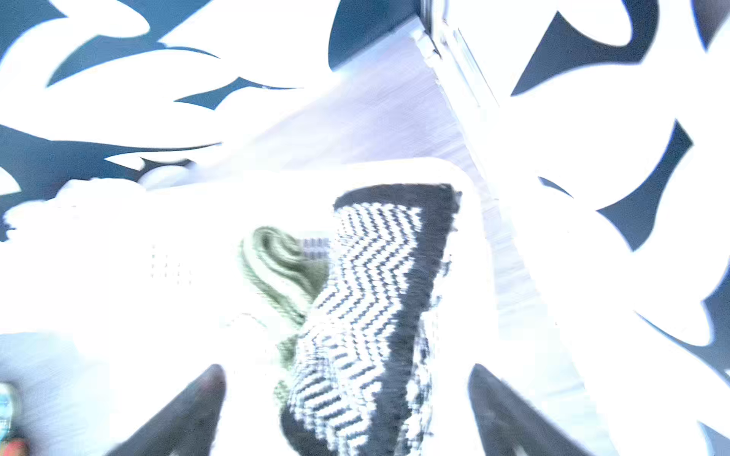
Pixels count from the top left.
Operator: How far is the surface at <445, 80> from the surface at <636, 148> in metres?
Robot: 0.206
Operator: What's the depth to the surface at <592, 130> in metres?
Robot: 0.203
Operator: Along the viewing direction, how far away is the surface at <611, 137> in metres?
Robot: 0.191
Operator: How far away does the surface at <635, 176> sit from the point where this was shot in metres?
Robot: 0.186
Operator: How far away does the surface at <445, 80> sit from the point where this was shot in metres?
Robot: 0.323
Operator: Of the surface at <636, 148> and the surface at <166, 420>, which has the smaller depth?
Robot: surface at <166, 420>
